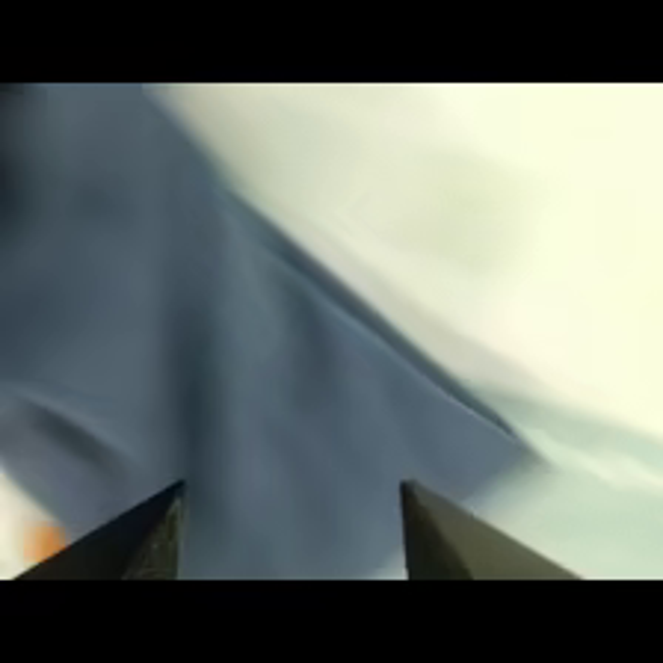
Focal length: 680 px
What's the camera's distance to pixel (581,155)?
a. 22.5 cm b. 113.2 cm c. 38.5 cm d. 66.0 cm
a. 22.5 cm

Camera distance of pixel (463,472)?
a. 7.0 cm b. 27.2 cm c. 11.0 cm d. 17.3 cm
b. 27.2 cm

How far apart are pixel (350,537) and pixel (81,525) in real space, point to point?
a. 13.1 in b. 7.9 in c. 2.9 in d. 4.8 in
d. 4.8 in

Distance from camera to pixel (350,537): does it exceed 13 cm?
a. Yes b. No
a. Yes

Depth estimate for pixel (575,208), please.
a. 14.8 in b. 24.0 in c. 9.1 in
c. 9.1 in

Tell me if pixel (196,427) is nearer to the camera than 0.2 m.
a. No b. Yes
a. No

